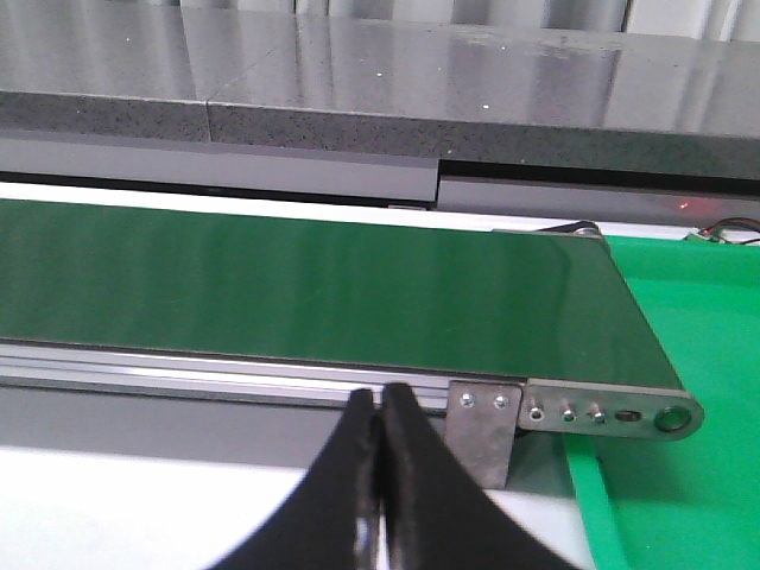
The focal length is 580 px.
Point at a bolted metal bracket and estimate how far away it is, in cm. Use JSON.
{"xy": [481, 412], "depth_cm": 27.6}
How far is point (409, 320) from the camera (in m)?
0.305
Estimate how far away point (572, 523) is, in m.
0.288
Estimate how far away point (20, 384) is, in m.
0.295
